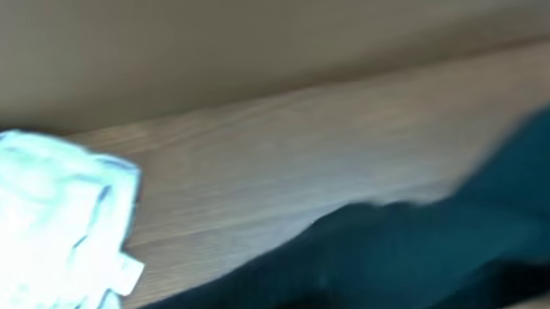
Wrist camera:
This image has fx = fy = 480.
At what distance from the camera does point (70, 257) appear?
46 cm
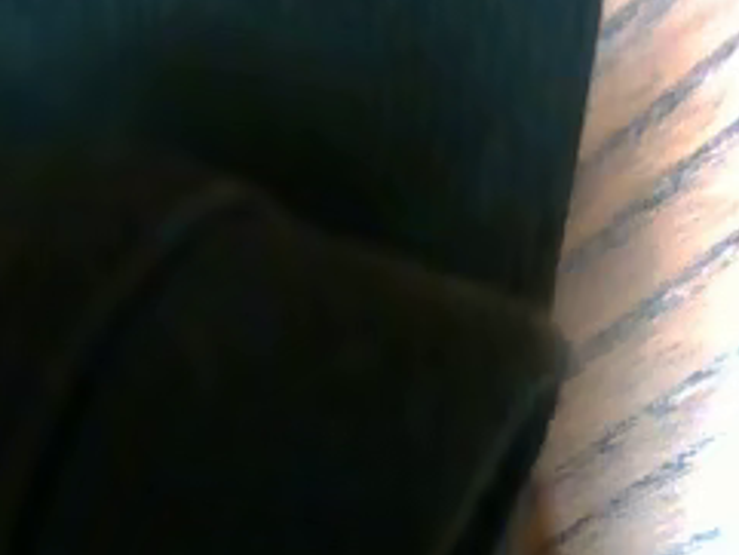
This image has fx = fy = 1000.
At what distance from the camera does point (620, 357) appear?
10 cm
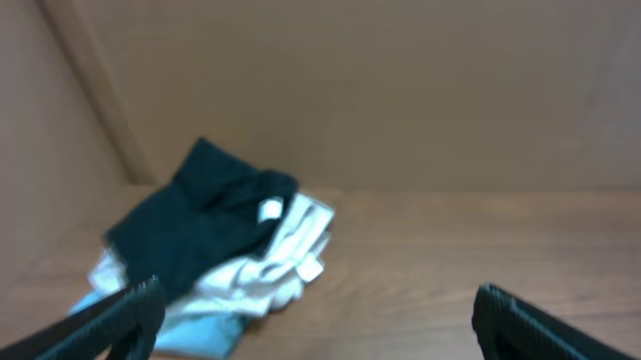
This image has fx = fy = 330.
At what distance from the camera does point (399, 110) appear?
56 cm
